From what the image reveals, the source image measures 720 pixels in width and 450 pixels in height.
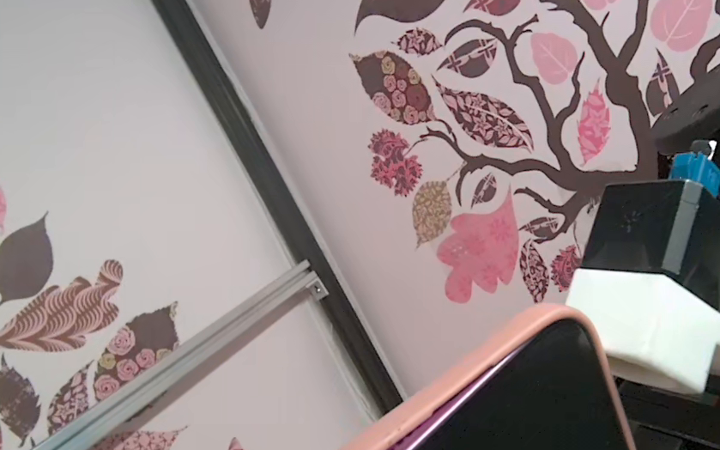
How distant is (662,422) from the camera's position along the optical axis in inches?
6.84

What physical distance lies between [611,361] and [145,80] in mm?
821

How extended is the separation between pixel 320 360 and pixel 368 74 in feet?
1.342

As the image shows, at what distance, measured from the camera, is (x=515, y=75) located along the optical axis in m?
0.652

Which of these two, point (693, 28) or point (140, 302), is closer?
point (693, 28)

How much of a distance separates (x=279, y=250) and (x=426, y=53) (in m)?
0.367

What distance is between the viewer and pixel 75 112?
77.5 centimetres

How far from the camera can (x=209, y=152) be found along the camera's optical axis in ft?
2.919

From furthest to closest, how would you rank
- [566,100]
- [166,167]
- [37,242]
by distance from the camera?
[166,167]
[37,242]
[566,100]

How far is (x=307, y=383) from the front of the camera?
2.905 ft

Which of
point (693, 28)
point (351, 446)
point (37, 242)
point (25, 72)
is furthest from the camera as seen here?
point (25, 72)

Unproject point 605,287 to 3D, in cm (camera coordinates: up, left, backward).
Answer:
(-1.4, -6.2, -13.6)

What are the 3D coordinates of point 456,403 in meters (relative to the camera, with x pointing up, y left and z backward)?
(-0.033, -0.020, -0.109)

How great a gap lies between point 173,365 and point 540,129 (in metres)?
0.499

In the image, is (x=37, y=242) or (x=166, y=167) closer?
(x=37, y=242)

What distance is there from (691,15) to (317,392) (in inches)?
26.92

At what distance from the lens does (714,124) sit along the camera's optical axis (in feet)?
0.607

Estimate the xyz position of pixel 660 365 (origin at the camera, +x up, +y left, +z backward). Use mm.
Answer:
(-31, -71, -122)

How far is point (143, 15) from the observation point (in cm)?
88.9

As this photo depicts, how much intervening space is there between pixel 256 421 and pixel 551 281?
438 mm

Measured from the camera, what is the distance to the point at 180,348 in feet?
2.377

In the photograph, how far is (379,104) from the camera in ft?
2.551

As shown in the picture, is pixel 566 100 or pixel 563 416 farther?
pixel 566 100
